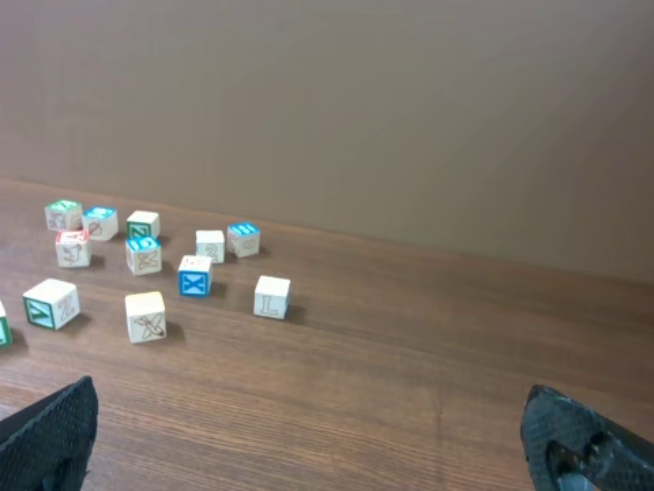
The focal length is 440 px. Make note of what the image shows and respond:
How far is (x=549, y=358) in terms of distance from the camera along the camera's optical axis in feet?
1.43

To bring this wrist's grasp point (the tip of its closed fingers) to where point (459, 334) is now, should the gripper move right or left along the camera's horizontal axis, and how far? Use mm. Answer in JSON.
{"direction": "right", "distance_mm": 137}

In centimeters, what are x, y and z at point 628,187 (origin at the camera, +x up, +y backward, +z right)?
(7.4, -57.2, 38.3)

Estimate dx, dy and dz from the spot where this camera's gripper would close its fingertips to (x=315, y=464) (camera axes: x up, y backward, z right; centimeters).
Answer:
(-11.0, -19.7, -0.4)

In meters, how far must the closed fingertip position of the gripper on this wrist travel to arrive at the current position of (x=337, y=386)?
0.28

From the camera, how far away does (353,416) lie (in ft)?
1.09

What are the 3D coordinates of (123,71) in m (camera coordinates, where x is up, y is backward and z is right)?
(0.234, -0.580, -0.274)

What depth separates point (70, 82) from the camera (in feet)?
1.95

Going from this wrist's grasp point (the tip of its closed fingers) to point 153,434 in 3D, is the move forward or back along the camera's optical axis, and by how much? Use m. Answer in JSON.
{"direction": "forward", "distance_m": 0.197}

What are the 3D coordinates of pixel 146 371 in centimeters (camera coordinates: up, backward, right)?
(-9.9, -34.2, -14.2)

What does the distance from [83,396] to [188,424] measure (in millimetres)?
241

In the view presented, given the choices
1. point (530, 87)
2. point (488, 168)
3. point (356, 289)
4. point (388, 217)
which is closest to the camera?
point (356, 289)

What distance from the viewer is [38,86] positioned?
601 millimetres

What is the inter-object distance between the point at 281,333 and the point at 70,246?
9.67 inches

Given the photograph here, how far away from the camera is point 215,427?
0.31 m

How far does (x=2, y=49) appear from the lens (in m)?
0.58

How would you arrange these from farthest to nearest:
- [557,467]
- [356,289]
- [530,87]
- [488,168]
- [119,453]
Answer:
1. [488,168]
2. [530,87]
3. [356,289]
4. [119,453]
5. [557,467]

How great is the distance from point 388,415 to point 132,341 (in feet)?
0.72

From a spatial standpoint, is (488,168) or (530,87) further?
(488,168)

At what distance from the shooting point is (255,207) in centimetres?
64.3

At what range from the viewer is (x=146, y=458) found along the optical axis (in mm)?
276

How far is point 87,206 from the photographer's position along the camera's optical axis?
610 mm

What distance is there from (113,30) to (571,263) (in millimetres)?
690

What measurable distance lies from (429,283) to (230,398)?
29.5 cm

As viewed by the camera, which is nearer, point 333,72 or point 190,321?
point 190,321

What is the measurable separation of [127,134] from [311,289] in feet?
1.19

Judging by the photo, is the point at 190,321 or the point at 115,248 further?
the point at 115,248
